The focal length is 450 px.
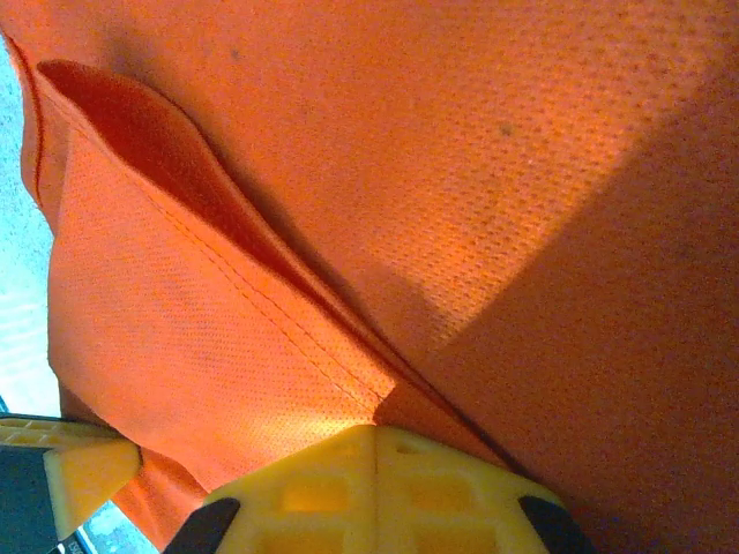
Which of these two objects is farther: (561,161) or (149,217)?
(149,217)

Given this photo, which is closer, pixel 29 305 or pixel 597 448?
pixel 597 448

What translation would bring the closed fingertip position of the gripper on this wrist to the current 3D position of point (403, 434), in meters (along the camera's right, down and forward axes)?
(0.005, -0.006, -0.009)

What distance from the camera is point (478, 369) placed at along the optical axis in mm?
78

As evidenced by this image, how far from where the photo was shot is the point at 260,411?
0.350ft

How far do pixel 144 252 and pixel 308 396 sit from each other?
62 millimetres

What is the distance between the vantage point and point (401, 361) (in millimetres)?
87

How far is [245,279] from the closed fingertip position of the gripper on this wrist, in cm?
4.6

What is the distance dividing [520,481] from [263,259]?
64 mm

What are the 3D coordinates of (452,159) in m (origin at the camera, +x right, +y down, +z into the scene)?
(0.013, -0.019, 0.071)

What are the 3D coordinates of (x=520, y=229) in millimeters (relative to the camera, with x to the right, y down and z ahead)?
(22, -8, 67)

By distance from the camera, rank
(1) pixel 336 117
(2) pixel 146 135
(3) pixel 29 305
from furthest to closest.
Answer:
(3) pixel 29 305
(2) pixel 146 135
(1) pixel 336 117

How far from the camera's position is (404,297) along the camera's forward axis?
0.08 metres

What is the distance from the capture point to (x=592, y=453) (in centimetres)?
6.8

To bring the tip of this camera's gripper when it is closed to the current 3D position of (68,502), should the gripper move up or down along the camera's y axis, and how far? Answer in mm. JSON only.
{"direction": "down", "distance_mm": 51}

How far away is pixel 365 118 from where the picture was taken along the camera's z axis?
7.9cm

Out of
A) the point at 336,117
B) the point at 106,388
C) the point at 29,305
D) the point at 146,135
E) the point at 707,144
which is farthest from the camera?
the point at 29,305

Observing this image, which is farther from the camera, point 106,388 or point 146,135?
point 106,388

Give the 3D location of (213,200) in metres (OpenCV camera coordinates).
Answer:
(-0.036, -0.019, 0.103)

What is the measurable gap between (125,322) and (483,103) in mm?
122

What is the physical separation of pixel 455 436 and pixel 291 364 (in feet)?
0.12

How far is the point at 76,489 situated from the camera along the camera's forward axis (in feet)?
0.57

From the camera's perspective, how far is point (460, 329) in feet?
0.25

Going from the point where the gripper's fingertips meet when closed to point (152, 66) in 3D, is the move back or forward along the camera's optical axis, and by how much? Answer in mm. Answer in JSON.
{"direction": "forward", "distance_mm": 24}

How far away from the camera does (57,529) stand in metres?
0.17
